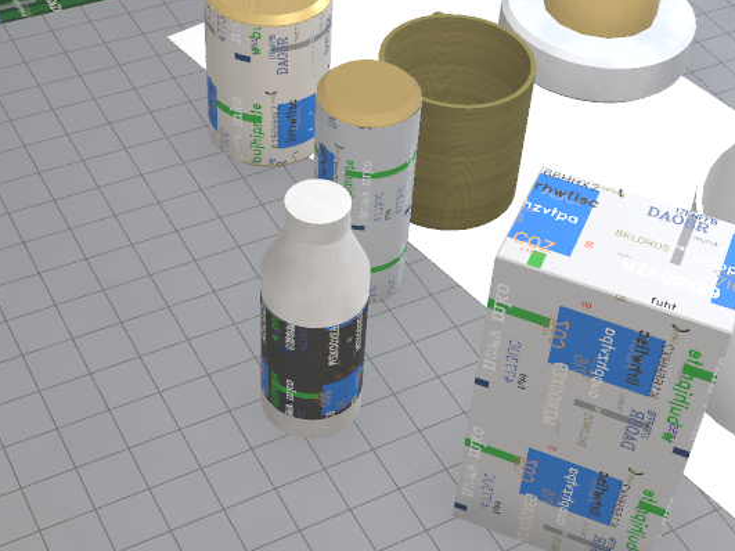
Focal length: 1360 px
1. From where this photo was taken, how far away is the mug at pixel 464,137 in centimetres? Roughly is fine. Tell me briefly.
I'd estimate 75 cm.
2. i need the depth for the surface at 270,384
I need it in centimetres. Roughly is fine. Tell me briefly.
Roughly 67 cm from the viewpoint.
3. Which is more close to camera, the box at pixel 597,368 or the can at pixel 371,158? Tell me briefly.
The box is closer.
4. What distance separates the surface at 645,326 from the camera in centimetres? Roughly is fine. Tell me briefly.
The surface at 645,326 sits about 52 cm away.
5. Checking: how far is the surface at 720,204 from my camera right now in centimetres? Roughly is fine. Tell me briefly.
Its depth is about 75 cm.
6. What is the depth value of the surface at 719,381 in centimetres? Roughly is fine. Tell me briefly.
The depth is 69 cm.
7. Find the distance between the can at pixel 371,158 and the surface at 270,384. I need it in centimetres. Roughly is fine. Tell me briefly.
It comes to 12 cm.
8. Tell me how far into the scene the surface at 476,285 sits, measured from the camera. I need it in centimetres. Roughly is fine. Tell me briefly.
The depth is 77 cm.
